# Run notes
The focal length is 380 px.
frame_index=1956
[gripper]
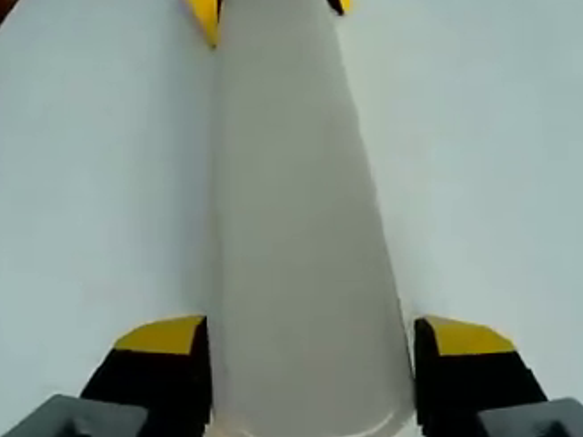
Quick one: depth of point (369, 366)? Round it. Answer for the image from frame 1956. Estimated at 0.09 m.
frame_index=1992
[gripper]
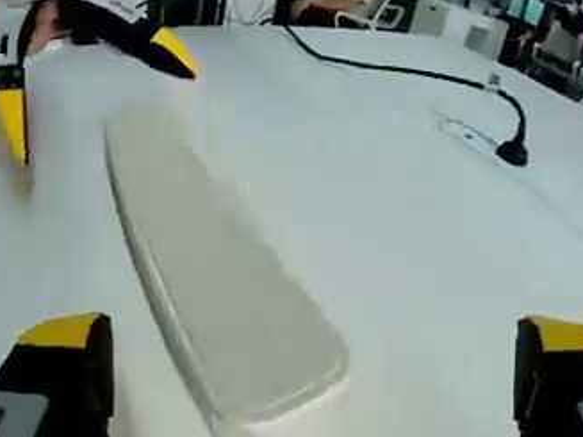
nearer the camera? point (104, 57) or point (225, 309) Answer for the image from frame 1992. Point (225, 309), I think.
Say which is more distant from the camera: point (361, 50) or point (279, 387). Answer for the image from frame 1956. It would be point (361, 50).
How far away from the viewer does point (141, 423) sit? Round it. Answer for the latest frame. Depth: 0.12 m.
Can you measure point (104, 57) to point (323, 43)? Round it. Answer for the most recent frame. About 0.38 m apart.
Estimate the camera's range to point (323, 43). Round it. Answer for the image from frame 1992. Approximately 0.62 m.
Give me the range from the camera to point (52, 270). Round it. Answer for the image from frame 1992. I'd say 0.17 m.
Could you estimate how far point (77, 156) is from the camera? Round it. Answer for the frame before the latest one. 0.17 m or so.
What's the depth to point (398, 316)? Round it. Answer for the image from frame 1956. Its depth is about 0.10 m.
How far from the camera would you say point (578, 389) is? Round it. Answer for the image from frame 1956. Estimated at 0.11 m.
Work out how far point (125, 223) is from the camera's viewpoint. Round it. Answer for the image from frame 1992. Around 0.20 m.
